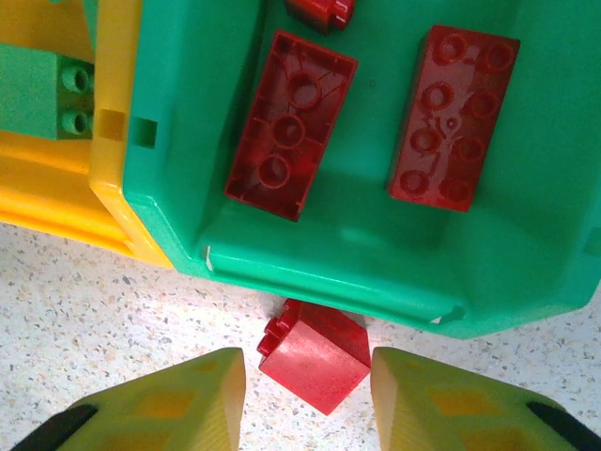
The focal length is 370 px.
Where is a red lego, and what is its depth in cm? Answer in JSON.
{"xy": [462, 77], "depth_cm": 13.1}
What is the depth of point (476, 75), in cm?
13.0
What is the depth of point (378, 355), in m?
0.09
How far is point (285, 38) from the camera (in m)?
0.13
